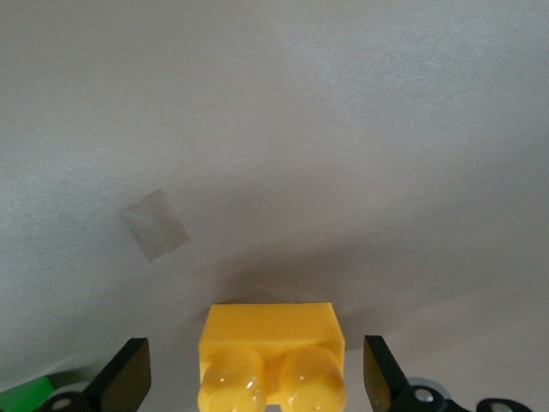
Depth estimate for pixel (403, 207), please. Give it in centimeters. It's about 18.3cm away.
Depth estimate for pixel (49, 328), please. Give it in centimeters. It's about 18.6cm away.
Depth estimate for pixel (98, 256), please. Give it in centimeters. It's about 18.1cm away.
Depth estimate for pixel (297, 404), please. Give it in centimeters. It's about 14.0cm away.
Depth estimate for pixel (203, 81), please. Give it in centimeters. It's about 17.0cm away.
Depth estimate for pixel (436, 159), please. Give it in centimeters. It's about 17.9cm away.
